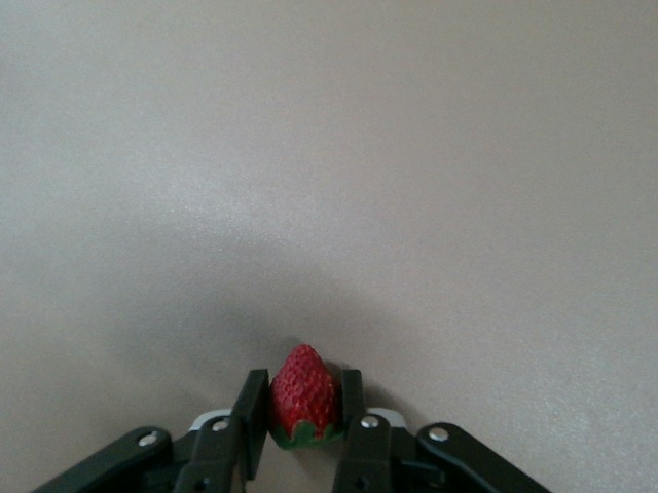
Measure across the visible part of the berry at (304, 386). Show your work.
True span ≈ 3.6 cm
Edge pixels: (304, 344), (304, 445)
Apparent span = 445 − 344 = 101 px
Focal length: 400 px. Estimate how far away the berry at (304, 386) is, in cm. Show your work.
Depth = focal length × true span ÷ apparent span = 400 × 3.6 ÷ 101 = 14.3 cm
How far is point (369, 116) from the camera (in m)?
0.200
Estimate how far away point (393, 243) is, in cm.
17.8
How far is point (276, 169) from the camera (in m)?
0.199
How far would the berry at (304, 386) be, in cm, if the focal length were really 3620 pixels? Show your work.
Depth = focal length × true span ÷ apparent span = 3620 × 3.6 ÷ 101 = 129.0 cm
